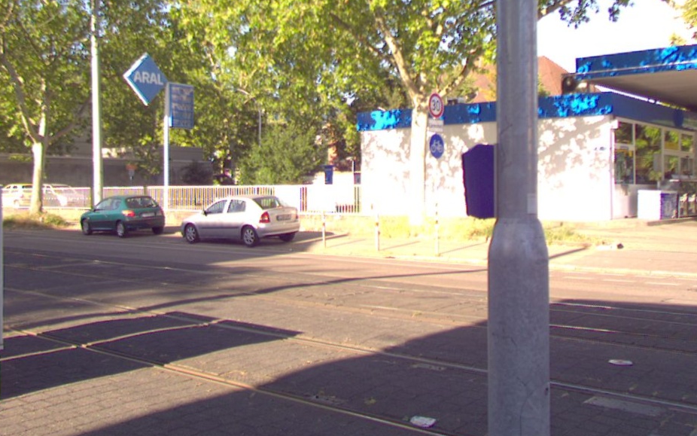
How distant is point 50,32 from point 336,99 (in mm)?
29822

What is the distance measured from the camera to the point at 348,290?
1013 cm

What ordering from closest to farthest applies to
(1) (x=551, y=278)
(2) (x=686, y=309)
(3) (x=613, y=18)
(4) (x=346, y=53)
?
(2) (x=686, y=309) < (1) (x=551, y=278) < (3) (x=613, y=18) < (4) (x=346, y=53)

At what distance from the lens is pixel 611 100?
2281 cm

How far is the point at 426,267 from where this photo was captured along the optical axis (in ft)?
49.8

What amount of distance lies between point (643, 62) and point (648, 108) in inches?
141

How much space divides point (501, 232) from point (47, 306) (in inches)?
526

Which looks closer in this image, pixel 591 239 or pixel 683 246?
pixel 683 246

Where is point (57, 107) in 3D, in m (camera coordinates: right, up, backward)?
(-14.63, 5.39, -36.91)

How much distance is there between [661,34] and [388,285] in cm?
5871

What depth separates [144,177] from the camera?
177 ft

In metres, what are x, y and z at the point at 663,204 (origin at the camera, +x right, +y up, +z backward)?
(9.79, 0.43, -23.85)

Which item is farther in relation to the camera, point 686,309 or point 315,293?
point 315,293

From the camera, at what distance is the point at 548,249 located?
18148 mm

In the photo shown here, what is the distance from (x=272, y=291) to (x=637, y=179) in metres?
18.1

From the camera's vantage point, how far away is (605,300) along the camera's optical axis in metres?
9.39

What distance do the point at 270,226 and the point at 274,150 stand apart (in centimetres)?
1125

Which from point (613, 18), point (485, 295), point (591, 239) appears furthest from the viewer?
point (613, 18)

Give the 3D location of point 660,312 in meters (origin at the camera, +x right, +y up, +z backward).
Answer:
(3.42, -0.99, -8.47)

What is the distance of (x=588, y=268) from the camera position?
50.0 feet

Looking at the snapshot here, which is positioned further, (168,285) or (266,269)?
(266,269)

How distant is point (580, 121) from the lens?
23555 millimetres

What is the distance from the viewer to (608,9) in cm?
2080
